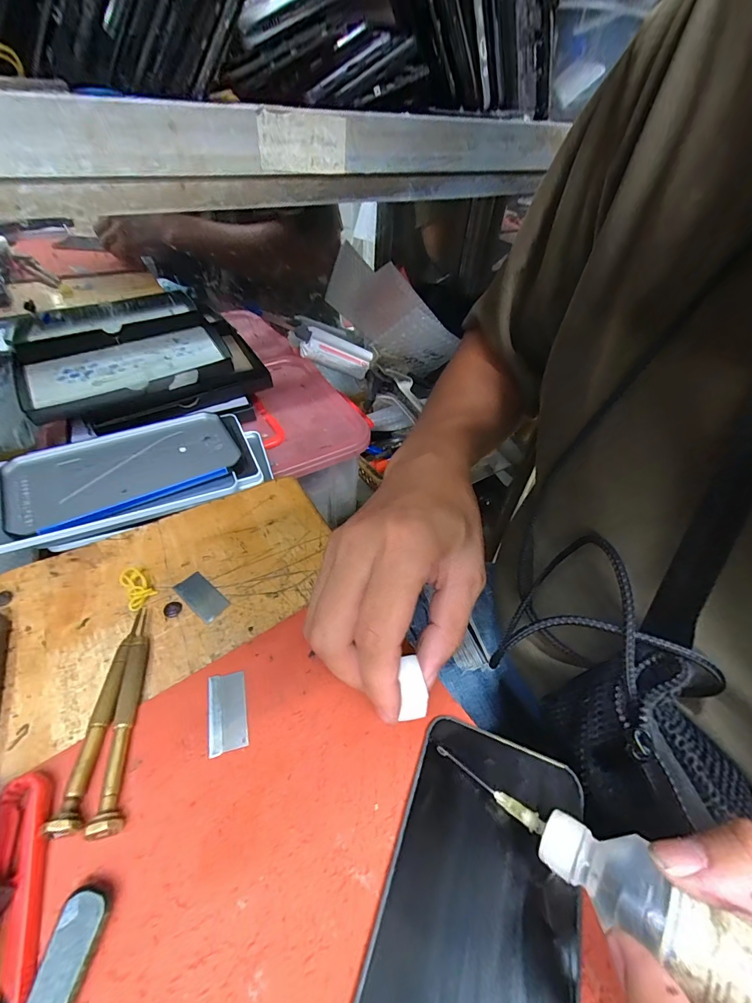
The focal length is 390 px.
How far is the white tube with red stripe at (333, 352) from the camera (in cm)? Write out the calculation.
Edges: (294, 335), (371, 365)
Physical span ≈ 11.5 cm
Span in pixels = √((371 - 294)² + (365 - 335)²) = 83 px
Distance from the camera = focal length × physical span / span in pixels = 390 × 11.5 / 83 = 54.0 cm
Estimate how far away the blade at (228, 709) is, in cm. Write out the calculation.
Edges: (224, 674), (229, 752)
Physical span ≈ 4.1 cm
Span in pixels = √((229 - 224)² + (752 - 674)²) = 78 px
Distance from the camera = focal length × physical span / span in pixels = 390 × 4.1 / 78 = 20.5 cm
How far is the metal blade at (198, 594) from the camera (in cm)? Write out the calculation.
Edges: (184, 579), (220, 615)
Physical span ≈ 3.3 cm
Span in pixels = √((220 - 184)² + (615 - 579)²) = 51 px
Distance from the camera = focal length × physical span / span in pixels = 390 × 3.3 / 51 = 25.2 cm
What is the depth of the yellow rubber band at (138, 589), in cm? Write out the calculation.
Edges: (126, 569), (145, 607)
Physical span ≈ 2.7 cm
Span in pixels = √((145 - 126)² + (607 - 569)²) = 42 px
Distance from the camera = focal length × physical span / span in pixels = 390 × 2.7 / 42 = 25.1 cm
